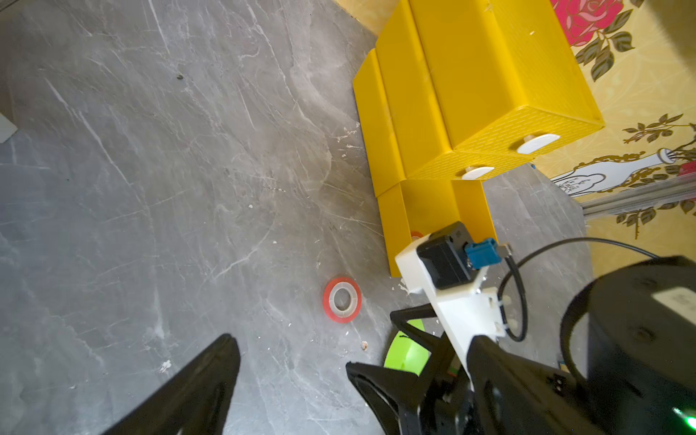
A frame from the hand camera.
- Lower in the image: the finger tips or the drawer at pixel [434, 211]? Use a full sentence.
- In the image, the finger tips appear lower than the drawer at pixel [434, 211].
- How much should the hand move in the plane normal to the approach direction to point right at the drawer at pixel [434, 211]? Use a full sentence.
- To center the drawer at pixel [434, 211] on the tool axis, the gripper moves 153 mm to the right and 110 mm down.
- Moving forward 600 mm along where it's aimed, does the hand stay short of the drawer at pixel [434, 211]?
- No.
